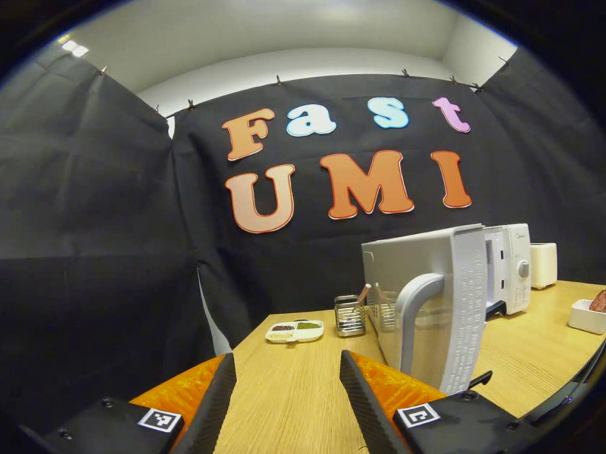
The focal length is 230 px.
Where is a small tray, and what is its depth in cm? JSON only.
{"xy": [278, 336], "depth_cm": 60.0}
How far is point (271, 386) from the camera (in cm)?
34.8
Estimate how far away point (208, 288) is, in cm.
105.0
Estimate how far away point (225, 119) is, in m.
1.024
